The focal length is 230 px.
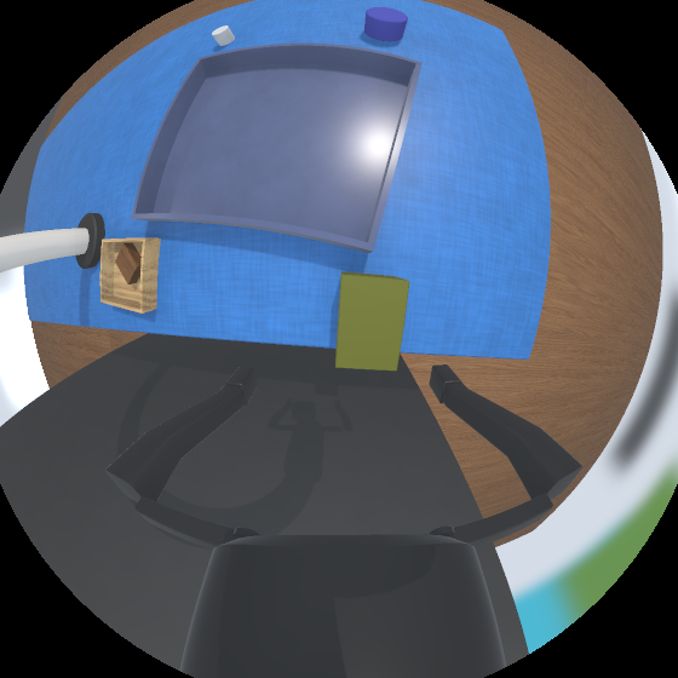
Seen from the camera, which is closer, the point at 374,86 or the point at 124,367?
the point at 374,86

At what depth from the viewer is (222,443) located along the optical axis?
1.337 feet

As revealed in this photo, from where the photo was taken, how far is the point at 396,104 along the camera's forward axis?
0.143 m

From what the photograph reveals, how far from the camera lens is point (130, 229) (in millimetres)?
188

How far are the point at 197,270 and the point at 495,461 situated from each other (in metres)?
2.064

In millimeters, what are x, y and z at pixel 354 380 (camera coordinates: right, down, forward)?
(48, 134, 724)

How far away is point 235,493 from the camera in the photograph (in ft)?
0.989

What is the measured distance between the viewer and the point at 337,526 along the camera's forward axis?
0.269 meters

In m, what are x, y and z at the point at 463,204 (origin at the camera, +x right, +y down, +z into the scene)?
(0.126, -0.137, 0.181)

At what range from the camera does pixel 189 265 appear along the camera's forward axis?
208 mm

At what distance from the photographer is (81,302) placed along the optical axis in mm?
220

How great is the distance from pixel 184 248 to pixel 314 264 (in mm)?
151

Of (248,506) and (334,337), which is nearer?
(334,337)

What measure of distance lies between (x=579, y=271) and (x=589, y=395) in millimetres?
1250

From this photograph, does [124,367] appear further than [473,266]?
Yes

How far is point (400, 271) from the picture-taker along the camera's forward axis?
20.8 centimetres

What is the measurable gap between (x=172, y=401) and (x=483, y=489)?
2.329 m
